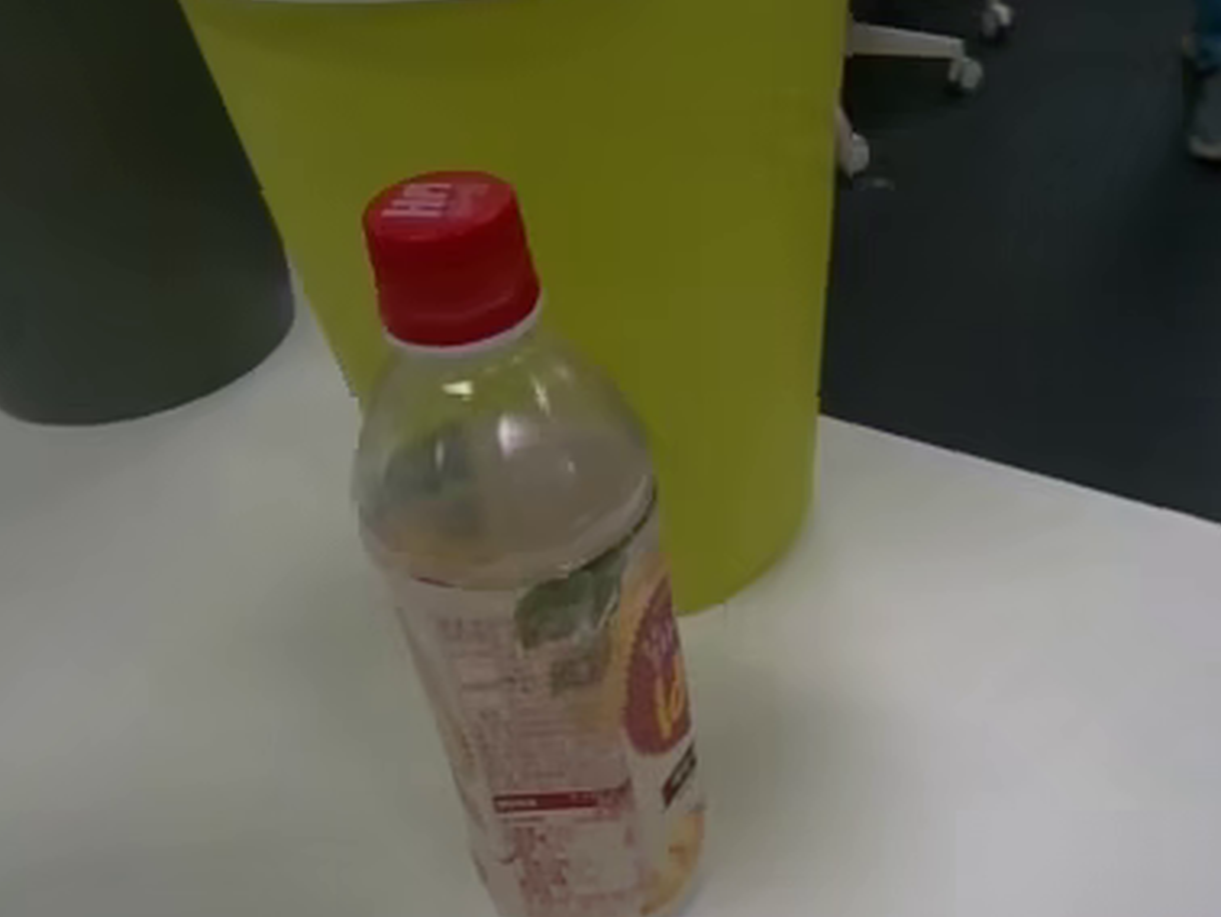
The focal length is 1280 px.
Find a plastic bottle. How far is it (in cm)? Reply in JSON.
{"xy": [531, 573], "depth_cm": 26.4}
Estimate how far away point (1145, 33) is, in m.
2.692
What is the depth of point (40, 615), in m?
0.493
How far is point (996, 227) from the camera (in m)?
2.119
